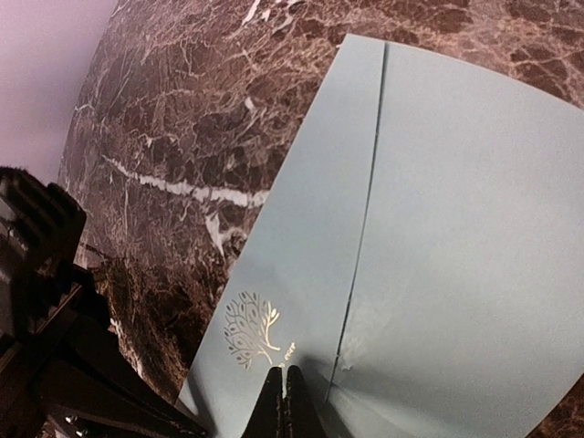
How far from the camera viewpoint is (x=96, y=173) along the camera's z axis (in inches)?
10.33

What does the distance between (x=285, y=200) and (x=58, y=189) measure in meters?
0.072

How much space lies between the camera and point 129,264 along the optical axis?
0.189 metres

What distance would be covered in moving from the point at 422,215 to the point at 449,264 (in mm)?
14

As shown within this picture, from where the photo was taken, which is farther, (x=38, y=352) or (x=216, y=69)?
(x=216, y=69)

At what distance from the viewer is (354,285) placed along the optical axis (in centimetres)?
8.8

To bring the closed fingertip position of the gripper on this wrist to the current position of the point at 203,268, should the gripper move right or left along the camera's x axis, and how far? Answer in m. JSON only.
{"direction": "left", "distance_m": 0.036}

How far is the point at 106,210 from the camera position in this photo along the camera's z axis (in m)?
0.230

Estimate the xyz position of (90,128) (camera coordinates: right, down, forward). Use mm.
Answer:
(-225, -107, 307)

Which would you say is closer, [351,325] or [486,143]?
[486,143]

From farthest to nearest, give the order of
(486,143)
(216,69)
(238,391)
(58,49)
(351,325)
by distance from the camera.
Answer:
1. (58,49)
2. (216,69)
3. (238,391)
4. (351,325)
5. (486,143)

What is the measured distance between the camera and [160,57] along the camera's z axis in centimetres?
19.8

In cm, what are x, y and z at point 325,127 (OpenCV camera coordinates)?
(1.4, -3.0, 9.9)

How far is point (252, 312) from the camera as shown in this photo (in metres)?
0.112

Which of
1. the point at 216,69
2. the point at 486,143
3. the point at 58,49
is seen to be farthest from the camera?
the point at 58,49

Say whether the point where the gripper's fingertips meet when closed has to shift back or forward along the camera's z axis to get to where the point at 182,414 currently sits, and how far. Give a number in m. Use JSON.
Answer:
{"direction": "forward", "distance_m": 0.022}

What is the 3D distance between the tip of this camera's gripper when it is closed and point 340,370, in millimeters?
20

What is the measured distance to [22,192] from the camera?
0.062m

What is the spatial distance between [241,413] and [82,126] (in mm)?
397

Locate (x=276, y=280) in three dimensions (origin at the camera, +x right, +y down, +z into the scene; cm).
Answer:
(-0.2, 2.1, 10.6)

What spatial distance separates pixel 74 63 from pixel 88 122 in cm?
18.1

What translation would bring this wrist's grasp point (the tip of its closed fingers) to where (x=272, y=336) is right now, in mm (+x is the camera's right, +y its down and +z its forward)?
(-4, -11, 11)

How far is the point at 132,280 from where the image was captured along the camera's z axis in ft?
0.602

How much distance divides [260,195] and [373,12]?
80 millimetres

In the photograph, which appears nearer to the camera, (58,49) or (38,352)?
(38,352)

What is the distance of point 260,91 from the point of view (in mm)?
122
